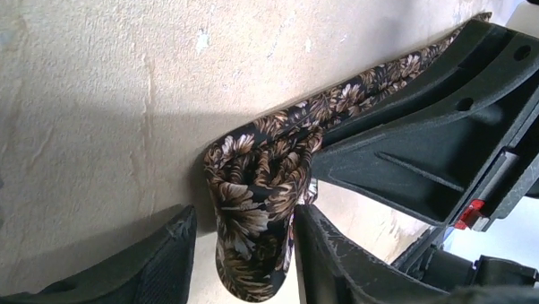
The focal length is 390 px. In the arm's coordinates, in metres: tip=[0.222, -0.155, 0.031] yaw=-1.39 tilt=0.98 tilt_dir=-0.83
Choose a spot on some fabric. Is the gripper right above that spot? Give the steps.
Fabric: at (257, 160)
Where the gripper would land: (252, 213)
Offset right in the image ~ 0.019 m
Offset up in the image ~ 0.013 m
Image right, in the arm's axes = (cos(yaw), sin(yaw)) = (cos(-1.39), sin(-1.39)) = (0.180, -0.984)
Image up, in the arm's axes = (-sin(yaw), cos(yaw)) = (0.984, 0.180)
Move = offset right * image right + offset up * image up = 0.019 * (0.180, -0.984) + 0.013 * (0.984, 0.180) = (0.016, -0.016) m
Goal = tip + move = (0.222, -0.155) + (0.016, -0.016) = (0.238, -0.171) m
Length of the move = sqrt(0.016**2 + (-0.016)**2) = 0.023 m
Lined up (within 0.02 m)? 0.023 >= 0.02, so no
